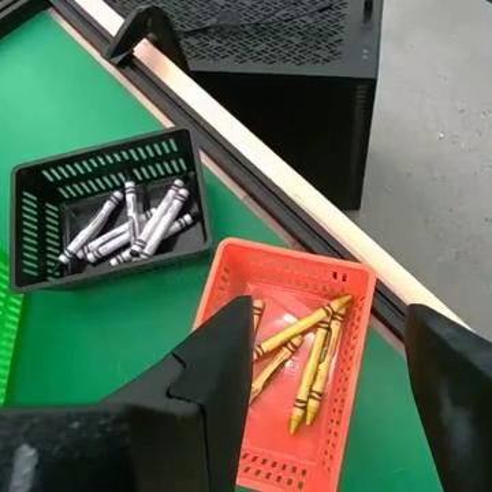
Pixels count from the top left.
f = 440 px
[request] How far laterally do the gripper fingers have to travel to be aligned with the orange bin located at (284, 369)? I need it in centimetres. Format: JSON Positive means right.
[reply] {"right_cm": -1.5}
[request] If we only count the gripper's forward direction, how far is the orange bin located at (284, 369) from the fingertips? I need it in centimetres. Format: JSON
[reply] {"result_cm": 18.3}
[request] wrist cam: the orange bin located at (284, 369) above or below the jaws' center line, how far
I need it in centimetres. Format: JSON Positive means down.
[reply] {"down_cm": 14.7}
